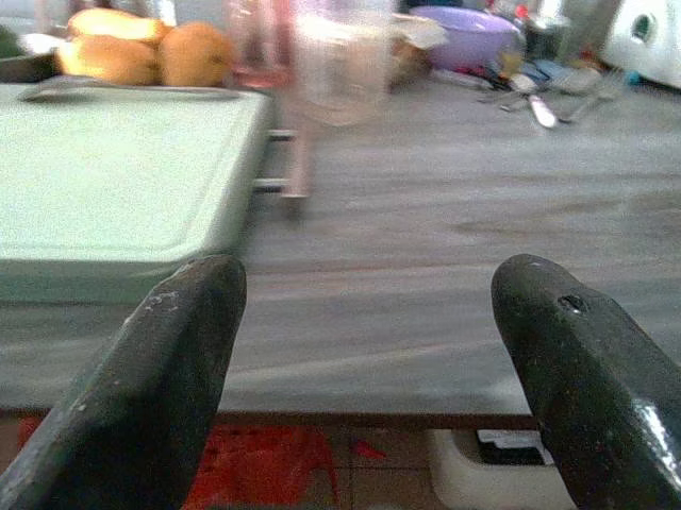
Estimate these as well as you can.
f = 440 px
Does pixel (108, 97) or pixel (646, 292) sit farther from the camera? Answer in a sentence.
Pixel (108, 97) lies farther out.
How far does pixel (646, 292) sit from pixel (516, 184) in m? Tell me briefly.
0.12 metres
Pixel (362, 485) — depth in m? Answer in a sentence.
I'd estimate 0.83 metres.
Tell me how far into the scene pixel (322, 394) sits, measured from the camera. Use m. Answer in a sentence.
It's 0.16 metres away.
Of pixel (516, 184) and pixel (123, 241), which one is farther from the camera? Tell me briefly.
Looks like pixel (516, 184).
